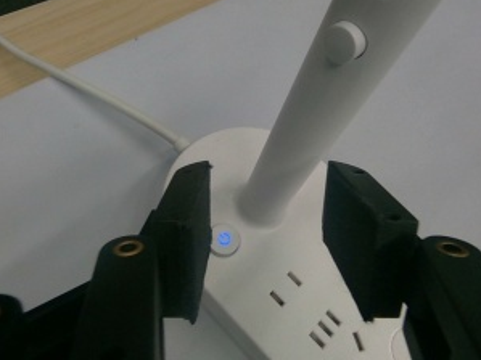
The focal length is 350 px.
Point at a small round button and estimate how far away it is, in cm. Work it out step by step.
Pixel: (226, 243)
Endpoints: (226, 224), (226, 256)
Size in pixels = 256 − 224 = 32 px
Actual size ≈ 1.5 cm
Distance from the camera = focal length × actual size / size in pixels = 350 × 1.5 / 32 = 16.4 cm
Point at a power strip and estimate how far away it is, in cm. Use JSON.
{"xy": [277, 299], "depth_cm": 16.1}
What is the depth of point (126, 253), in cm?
6.8
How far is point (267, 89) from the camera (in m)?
0.263
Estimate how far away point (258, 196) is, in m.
0.159
